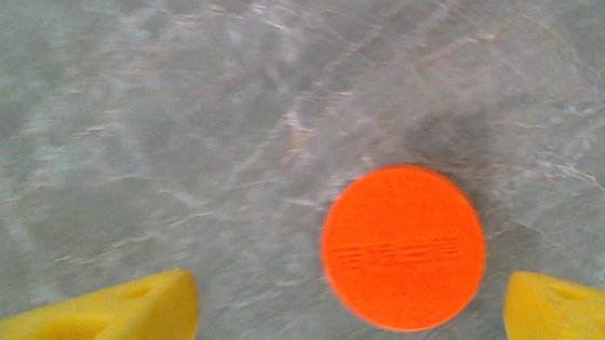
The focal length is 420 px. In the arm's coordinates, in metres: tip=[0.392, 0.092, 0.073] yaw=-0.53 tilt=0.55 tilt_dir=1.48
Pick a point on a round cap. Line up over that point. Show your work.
Round cap: at (402, 239)
Spot straight below the gripper: (382, 251)
Gap right in the picture ≈ 0.006 m
Gap up in the picture ≈ 0.004 m
Picture right, in the arm's axes = (cos(yaw), sin(yaw)) = (cos(-0.53), sin(-0.53)) = (0.863, -0.506)
Picture up, in the arm's axes = (-sin(yaw), cos(yaw)) = (0.506, 0.863)
Move = gap right × picture right + gap up × picture up = 0.006 × (0.863, -0.506) + 0.004 × (0.506, 0.863) = (0.007, 0.000) m
New position = tip + move = (0.392, 0.092) + (0.007, 0.000) = (0.399, 0.092) m
Distance to move = √(0.007² + 0.000²) = 0.007 m
Lined up before moving (within 0.02 m)? 0.007 < 0.02, so yes
